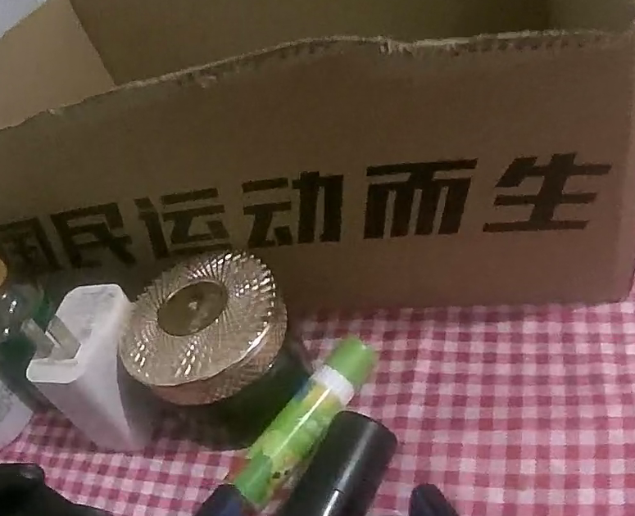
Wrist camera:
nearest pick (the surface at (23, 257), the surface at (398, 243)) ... the surface at (398, 243)
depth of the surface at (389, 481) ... 17.5 centimeters
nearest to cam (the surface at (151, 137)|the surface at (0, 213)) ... the surface at (151, 137)
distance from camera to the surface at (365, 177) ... 17.9 centimeters
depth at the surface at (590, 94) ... 14.4 centimeters
